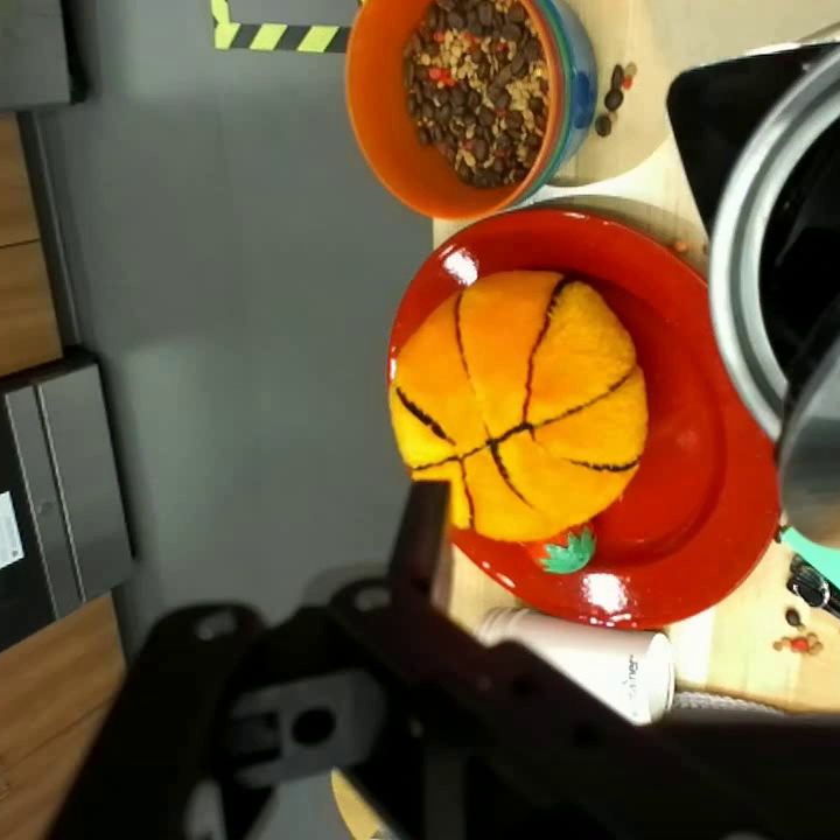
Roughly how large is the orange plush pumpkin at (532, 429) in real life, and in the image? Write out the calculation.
True span ≈ 13.4 cm
Endpoints: (463, 291), (579, 523)
Span in the image = √((579 - 463)² + (523 - 291)²) = 259 px
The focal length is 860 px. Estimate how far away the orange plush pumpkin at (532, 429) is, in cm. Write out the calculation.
Depth = focal length · true span / span in the image = 860 · 13.4 / 259 = 44.5 cm
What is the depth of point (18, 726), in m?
2.612
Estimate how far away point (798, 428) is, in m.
0.156
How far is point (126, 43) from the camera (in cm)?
202.1
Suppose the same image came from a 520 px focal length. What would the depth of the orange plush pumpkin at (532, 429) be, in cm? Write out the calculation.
Depth = focal length · true span / span in the image = 520 · 13.4 / 259 = 26.9 cm
